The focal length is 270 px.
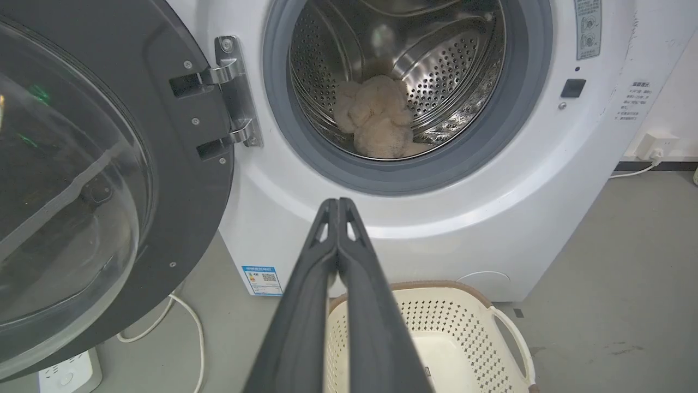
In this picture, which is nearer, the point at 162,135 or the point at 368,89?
the point at 162,135

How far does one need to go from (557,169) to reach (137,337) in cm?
85.5

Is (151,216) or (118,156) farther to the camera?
(151,216)

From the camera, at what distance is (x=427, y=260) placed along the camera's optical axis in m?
0.488

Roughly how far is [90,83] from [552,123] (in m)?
0.503

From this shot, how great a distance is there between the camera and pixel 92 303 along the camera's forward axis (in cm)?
24.5

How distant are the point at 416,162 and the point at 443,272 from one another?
0.731 feet

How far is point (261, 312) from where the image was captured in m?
0.608

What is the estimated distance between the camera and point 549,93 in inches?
12.42

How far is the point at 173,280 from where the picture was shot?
36.0 centimetres

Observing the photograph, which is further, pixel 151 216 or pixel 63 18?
pixel 151 216

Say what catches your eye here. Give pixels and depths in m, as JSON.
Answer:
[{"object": "cream plush", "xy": [376, 123], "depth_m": 0.590}]

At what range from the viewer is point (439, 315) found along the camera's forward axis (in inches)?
20.41

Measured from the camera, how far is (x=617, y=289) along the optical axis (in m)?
0.601

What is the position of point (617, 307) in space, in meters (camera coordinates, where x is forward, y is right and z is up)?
(0.569, 0.624, -0.267)

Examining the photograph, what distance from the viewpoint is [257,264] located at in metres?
0.534

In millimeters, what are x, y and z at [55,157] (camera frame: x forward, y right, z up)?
(182, -205, 23)

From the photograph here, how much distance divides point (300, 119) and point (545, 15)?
11.98 inches
